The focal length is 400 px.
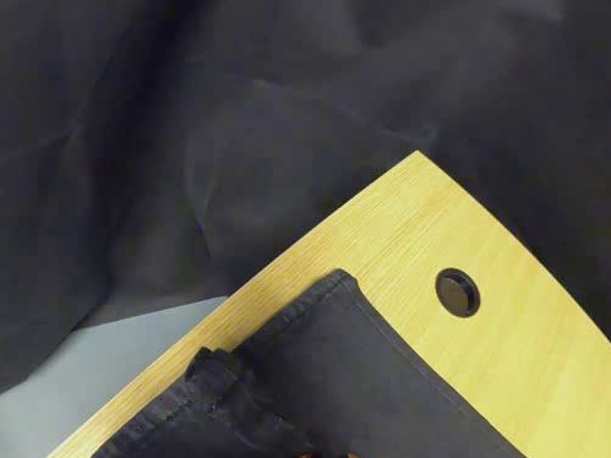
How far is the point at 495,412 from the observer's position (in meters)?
0.28

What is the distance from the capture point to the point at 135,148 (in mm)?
555

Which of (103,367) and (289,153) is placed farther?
(103,367)

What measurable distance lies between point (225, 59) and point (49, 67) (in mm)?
254

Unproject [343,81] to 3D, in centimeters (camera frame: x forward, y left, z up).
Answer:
(53.7, -5.1, 24.8)

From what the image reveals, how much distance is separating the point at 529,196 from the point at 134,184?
1.982 ft

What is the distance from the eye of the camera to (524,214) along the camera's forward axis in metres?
0.48

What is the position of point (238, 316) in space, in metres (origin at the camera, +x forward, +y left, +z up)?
(0.266, 0.048, -0.069)

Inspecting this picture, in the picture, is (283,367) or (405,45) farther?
(405,45)

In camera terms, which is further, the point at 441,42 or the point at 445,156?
the point at 445,156

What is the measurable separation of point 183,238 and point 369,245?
524mm

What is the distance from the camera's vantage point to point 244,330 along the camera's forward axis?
261mm

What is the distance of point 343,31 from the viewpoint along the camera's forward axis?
481 millimetres

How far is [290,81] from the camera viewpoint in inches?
21.62

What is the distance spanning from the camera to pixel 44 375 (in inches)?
29.22

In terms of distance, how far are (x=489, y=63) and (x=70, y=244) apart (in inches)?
26.80

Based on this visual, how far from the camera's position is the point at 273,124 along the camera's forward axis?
59.4 centimetres
